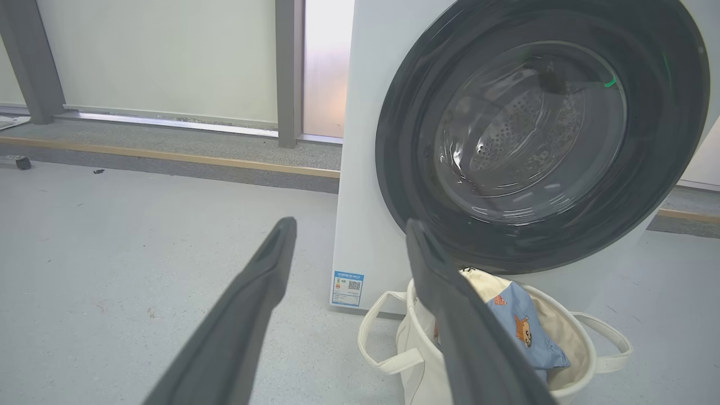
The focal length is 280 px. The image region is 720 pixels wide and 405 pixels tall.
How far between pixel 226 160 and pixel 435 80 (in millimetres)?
1146

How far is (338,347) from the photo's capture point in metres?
0.62

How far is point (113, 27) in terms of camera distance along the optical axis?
128.0 centimetres

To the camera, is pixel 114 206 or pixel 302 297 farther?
pixel 114 206

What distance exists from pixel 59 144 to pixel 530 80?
1.86 m

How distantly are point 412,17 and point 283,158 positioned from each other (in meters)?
1.06

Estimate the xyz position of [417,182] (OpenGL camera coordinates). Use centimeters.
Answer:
(10.8, 2.3, -49.8)

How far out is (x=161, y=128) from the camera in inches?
58.28

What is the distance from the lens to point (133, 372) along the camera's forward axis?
0.52 metres

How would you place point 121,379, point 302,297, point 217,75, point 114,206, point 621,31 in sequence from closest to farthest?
point 621,31
point 121,379
point 302,297
point 114,206
point 217,75

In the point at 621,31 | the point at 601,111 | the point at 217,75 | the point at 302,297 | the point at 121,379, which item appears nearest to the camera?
the point at 621,31

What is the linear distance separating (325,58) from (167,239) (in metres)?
0.99

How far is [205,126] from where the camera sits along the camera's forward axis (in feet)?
4.87

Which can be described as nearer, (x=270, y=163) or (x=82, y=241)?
(x=82, y=241)

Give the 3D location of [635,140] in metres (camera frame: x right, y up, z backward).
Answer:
(0.435, 0.086, -0.412)

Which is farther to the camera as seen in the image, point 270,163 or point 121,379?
point 270,163

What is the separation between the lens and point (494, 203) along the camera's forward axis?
536 mm

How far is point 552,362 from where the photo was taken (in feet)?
1.47

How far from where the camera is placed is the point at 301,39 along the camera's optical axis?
1258 mm

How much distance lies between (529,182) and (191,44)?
5.072ft

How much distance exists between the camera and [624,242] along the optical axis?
528 mm

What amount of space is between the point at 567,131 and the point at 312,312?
665mm

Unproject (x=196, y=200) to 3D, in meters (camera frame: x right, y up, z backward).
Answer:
(-0.667, -0.022, -1.144)
